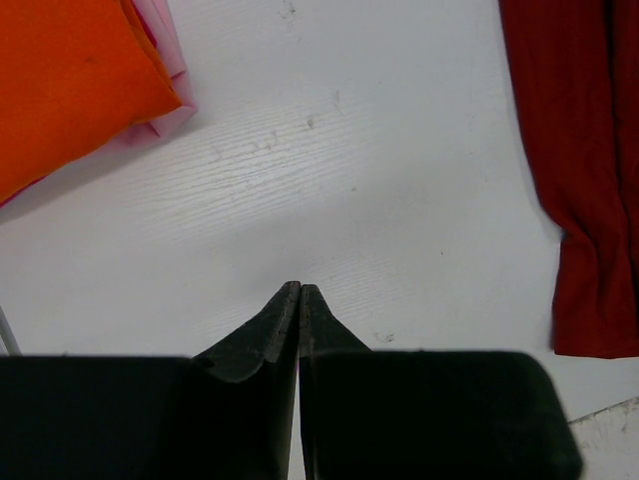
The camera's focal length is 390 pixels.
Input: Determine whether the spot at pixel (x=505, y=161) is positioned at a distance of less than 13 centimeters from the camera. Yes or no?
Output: no
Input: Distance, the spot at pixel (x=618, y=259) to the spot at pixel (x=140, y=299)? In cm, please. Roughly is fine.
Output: approx. 40 centimeters
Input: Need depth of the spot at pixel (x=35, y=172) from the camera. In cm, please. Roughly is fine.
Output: approx. 24 centimeters
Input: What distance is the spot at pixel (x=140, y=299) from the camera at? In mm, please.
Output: approx. 314 millimeters
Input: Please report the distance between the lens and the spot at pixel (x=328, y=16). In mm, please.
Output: approx. 301 millimeters
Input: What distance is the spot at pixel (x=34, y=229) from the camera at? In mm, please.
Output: approx. 300 millimeters
